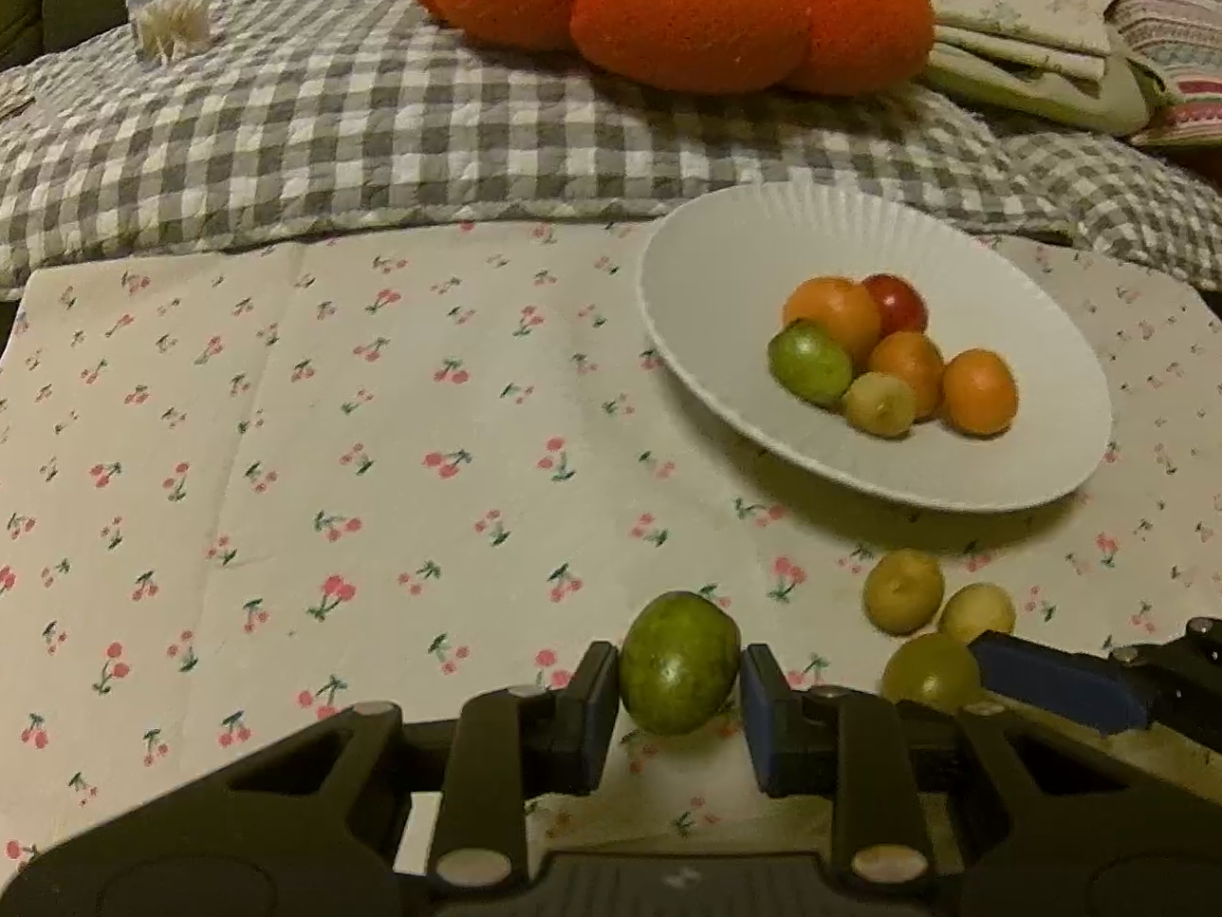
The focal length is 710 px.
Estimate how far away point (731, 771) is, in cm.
19.2
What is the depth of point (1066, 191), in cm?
47.7
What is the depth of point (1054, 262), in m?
0.39
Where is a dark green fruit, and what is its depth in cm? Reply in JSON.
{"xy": [681, 649], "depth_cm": 14.7}
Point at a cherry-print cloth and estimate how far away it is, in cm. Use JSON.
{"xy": [233, 499], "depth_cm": 22.4}
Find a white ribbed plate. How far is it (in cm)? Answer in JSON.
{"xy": [724, 264], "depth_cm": 30.7}
